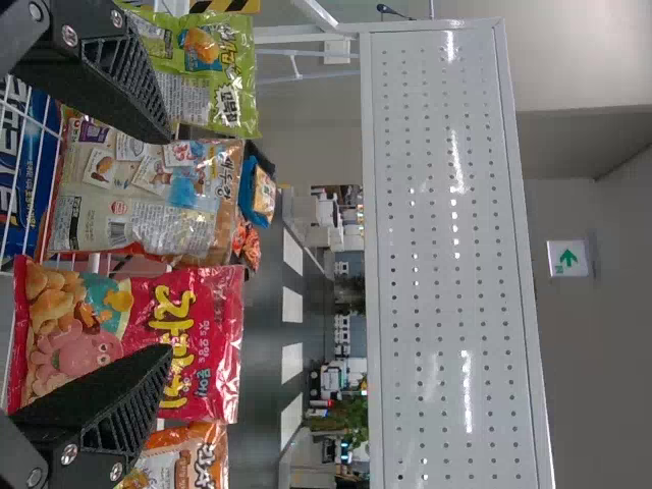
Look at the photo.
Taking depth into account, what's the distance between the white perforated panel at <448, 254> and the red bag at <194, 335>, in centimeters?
29.6

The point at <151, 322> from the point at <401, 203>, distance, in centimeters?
30.6

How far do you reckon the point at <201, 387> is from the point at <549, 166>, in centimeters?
223.8

